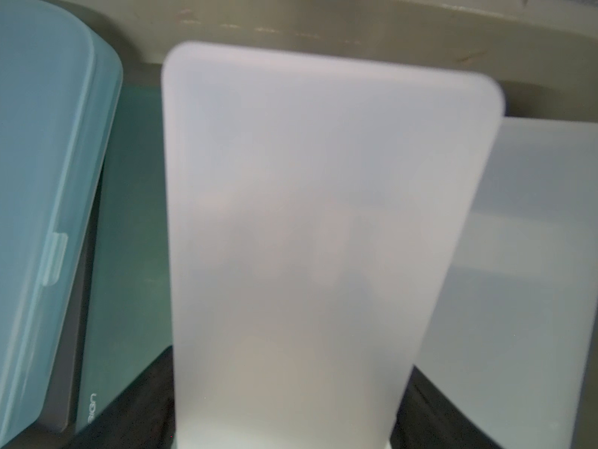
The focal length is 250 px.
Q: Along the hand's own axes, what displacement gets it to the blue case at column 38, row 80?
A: left by 107 mm; up by 89 mm; forward by 61 mm
